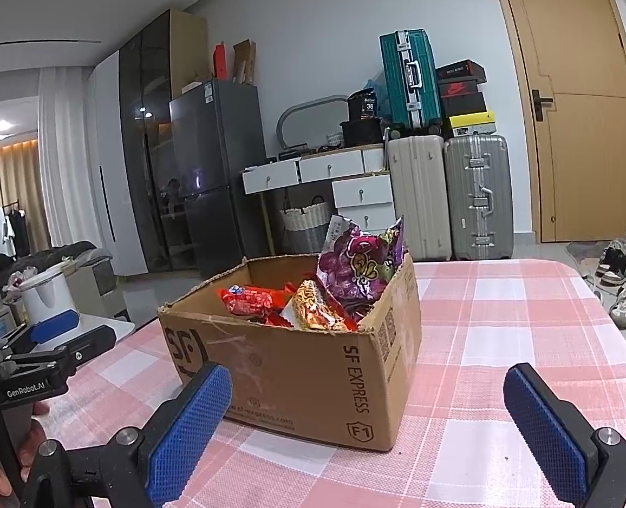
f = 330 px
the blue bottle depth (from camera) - Not in view
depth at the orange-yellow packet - 257 millimetres
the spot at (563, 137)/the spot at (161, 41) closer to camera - The spot at (563, 137)
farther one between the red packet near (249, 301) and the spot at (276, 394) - The red packet near (249, 301)
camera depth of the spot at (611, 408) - 165 millimetres
